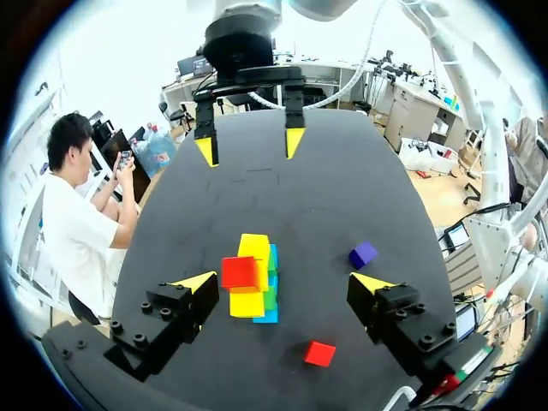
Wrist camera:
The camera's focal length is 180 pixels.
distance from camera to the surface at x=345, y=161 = 41.9cm
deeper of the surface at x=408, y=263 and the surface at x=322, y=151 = The surface at x=322, y=151
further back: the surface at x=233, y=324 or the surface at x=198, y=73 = The surface at x=198, y=73
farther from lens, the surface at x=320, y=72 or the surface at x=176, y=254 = The surface at x=320, y=72
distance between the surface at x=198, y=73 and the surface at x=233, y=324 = 282.9cm
